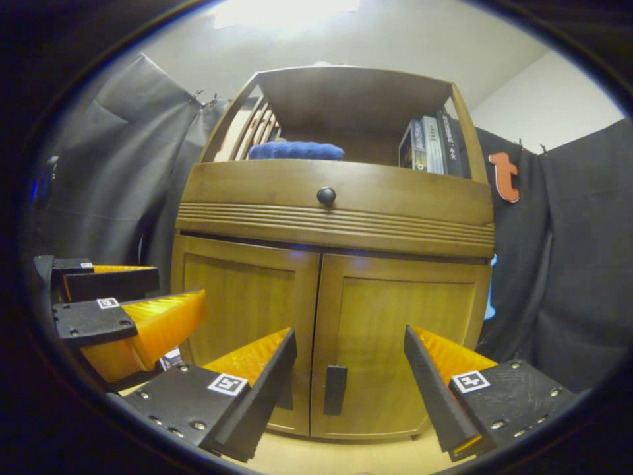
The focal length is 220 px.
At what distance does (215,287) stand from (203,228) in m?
0.09

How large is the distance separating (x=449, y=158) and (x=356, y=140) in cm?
34.2

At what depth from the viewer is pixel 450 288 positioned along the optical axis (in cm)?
23.2

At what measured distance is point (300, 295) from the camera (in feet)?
0.83

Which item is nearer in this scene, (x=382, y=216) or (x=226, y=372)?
(x=226, y=372)

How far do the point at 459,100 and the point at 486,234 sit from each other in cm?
42.4

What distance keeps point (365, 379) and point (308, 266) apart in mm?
201

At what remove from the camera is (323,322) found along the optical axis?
24.4 cm

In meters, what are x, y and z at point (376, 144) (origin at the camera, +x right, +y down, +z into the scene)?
(0.185, -0.348, 0.607)

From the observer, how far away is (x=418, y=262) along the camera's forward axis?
0.24 m

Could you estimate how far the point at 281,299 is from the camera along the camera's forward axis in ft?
0.84

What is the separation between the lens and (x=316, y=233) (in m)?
0.24

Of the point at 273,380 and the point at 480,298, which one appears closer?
the point at 273,380

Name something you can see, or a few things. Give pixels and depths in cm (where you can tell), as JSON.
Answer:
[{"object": "round dark knob", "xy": [325, 196], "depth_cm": 24.1}, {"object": "pale wooden floor", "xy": [335, 454]}, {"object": "blue towel", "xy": [295, 151], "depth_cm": 29.9}]

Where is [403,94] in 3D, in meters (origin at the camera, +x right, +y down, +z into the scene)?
(0.213, -0.446, 0.414)

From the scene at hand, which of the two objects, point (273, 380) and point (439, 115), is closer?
point (273, 380)

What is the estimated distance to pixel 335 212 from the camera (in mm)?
248

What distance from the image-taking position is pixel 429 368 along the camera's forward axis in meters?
0.08
